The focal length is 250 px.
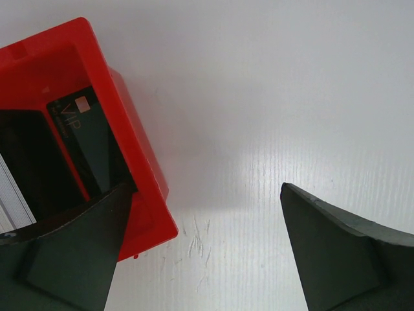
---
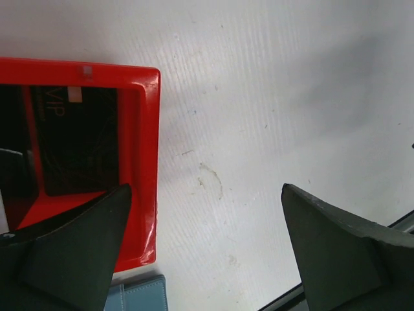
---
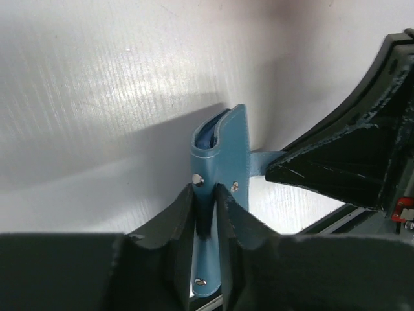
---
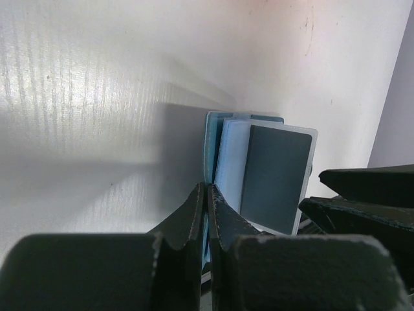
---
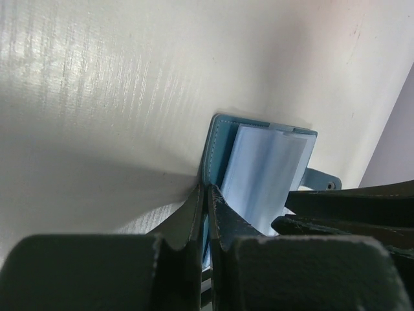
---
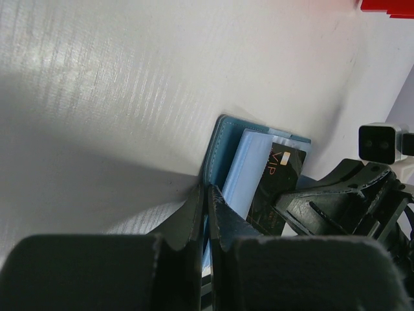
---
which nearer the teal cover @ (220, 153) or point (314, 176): the teal cover @ (220, 153)
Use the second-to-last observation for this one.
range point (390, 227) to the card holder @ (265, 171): 3.3 in
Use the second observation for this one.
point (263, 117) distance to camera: 9.8 in
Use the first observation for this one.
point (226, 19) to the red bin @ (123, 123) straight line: 5.0 in
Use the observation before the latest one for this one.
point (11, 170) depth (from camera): 3.2 in
